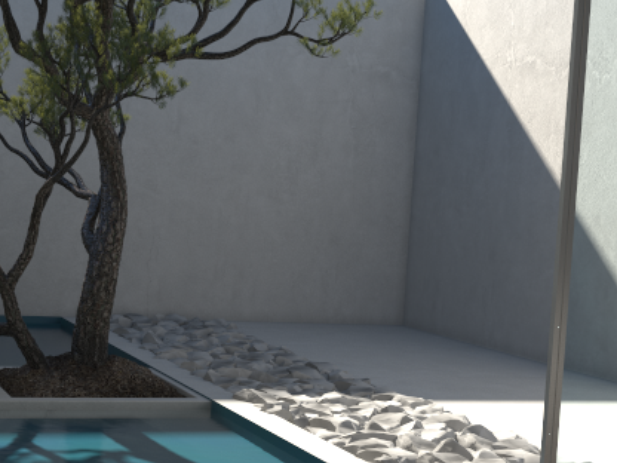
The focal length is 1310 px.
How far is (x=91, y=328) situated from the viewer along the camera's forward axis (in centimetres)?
621

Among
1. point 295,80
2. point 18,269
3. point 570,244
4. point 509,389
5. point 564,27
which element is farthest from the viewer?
point 295,80

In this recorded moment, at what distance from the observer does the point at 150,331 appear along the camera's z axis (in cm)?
805

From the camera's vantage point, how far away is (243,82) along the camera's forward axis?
31.6 feet

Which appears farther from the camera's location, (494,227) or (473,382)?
(494,227)

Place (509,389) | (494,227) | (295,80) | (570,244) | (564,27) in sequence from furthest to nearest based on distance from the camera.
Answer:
(295,80), (494,227), (564,27), (509,389), (570,244)

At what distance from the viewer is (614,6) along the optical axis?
12.6 ft

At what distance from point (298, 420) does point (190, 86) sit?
14.1 feet

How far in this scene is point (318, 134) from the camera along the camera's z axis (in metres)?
9.89

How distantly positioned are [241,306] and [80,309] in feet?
11.7

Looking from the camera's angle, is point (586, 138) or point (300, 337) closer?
point (586, 138)

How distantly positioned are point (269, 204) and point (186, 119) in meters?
0.90

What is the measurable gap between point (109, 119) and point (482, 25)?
12.7ft

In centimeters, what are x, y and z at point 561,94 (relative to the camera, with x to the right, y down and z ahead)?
(160, -87, 842)

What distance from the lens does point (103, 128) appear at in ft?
20.7

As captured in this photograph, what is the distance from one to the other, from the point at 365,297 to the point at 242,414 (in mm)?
4399

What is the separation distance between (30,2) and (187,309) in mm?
2456

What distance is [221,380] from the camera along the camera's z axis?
6641mm

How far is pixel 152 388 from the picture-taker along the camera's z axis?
6239 mm

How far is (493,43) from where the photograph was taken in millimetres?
9219

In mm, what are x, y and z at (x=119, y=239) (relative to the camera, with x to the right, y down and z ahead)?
(-909, 39, 6262)

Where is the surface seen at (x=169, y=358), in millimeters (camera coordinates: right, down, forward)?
(-790, 721, 7423)

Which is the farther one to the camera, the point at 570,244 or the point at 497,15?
the point at 497,15
